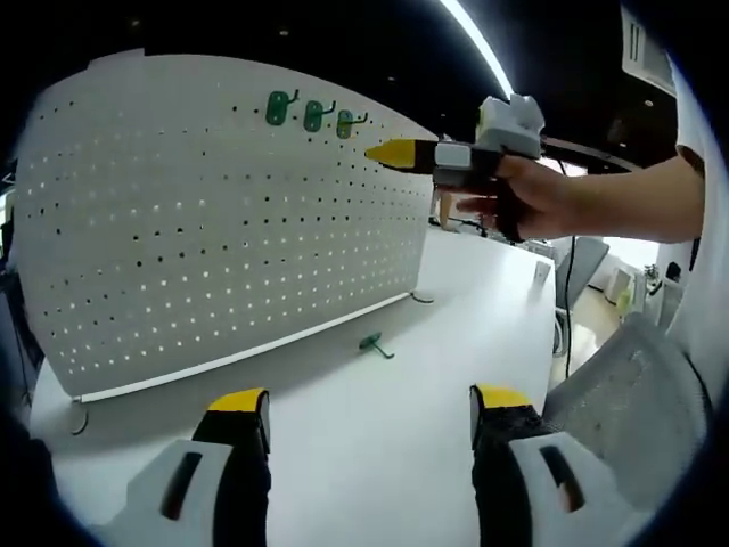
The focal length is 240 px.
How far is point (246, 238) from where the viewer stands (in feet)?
0.814

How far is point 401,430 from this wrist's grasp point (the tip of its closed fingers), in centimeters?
15.1

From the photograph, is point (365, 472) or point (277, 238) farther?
point (277, 238)

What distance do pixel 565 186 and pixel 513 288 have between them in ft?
2.039

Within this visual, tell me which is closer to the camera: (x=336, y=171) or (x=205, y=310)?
(x=205, y=310)

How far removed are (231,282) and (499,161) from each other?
0.313 metres

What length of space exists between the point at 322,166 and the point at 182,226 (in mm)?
188

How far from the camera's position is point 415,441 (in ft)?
0.672

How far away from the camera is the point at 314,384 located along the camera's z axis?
0.272 meters

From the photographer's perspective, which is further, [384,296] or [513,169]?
[384,296]

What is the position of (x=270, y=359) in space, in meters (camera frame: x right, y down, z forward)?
(-0.133, 0.111, 0.301)

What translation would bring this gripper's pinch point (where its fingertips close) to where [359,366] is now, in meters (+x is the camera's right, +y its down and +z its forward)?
(-0.008, 0.069, 0.191)

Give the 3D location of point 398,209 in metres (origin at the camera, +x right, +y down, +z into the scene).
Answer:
(0.057, -0.128, 0.430)

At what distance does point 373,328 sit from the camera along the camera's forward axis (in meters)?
0.410

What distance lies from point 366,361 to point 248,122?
0.337 m

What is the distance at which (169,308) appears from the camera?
197 millimetres

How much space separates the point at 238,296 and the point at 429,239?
3.858ft

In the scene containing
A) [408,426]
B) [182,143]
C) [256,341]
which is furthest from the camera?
[256,341]

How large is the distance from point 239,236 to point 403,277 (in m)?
0.362

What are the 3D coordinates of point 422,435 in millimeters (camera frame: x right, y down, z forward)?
(58, 167, 213)

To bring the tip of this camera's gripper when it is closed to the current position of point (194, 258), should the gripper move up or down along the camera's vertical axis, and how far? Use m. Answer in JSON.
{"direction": "up", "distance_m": 0.072}

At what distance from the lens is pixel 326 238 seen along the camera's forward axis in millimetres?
335

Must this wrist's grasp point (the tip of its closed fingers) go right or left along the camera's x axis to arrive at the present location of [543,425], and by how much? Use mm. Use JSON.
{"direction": "right", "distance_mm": 70}

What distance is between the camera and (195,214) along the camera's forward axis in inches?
7.66

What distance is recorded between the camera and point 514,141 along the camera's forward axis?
0.581ft

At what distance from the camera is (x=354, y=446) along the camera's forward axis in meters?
0.196

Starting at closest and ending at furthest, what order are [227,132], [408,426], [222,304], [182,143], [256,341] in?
[182,143]
[227,132]
[408,426]
[222,304]
[256,341]
